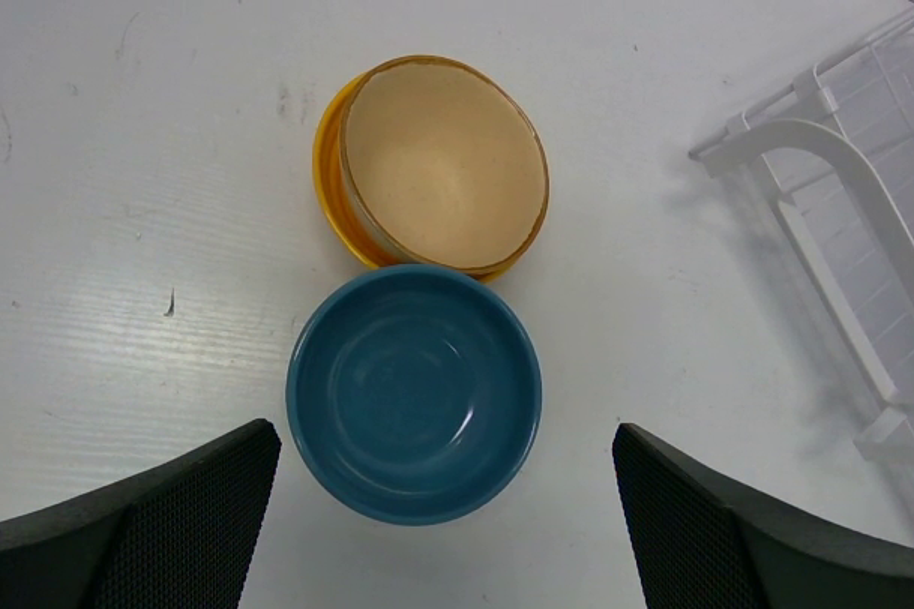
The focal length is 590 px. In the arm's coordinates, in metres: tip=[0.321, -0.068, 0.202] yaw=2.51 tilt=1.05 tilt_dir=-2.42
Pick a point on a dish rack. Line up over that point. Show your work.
Dish rack: pixel (844, 150)
Spot straight below the gripper: (352, 435)
Error right in the image ≈ 0.214 m
Error up in the image ≈ 0.138 m
Image right, in the arm's axes = (cos(yaw), sin(yaw)) = (cos(2.51), sin(2.51)) = (-0.807, 0.590)
Image up, in the arm's axes = (-sin(yaw), cos(yaw)) = (-0.590, -0.807)
Move = error right · image right + error up · image up = 0.214 · (-0.807, 0.590) + 0.138 · (-0.590, -0.807) = (-0.254, 0.015) m
New position = tip + move = (0.321, -0.068) + (-0.254, 0.015) = (0.067, -0.053) m
Distance to move = √((-0.254)² + 0.015²) = 0.254 m
Lined up before the move (within 0.02 m)? 0.254 ≥ 0.02, so no
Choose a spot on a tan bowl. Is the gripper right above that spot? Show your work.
Tan bowl: pixel (443, 164)
Spot straight below the gripper: (352, 435)
Error right in the image ≈ 0.049 m
Error up in the image ≈ 0.158 m
Image right, in the arm's axes = (cos(yaw), sin(yaw)) = (cos(2.51), sin(2.51)) = (-0.807, 0.590)
Image up, in the arm's axes = (-sin(yaw), cos(yaw)) = (-0.590, -0.807)
Move = error right · image right + error up · image up = 0.049 · (-0.807, 0.590) + 0.158 · (-0.590, -0.807) = (-0.133, -0.099) m
New position = tip + move = (0.321, -0.068) + (-0.133, -0.099) = (0.188, -0.167) m
Distance to move = √((-0.133)² + (-0.099)²) = 0.166 m
Lined up (within 0.02 m)? 0.166 ≥ 0.02, so no
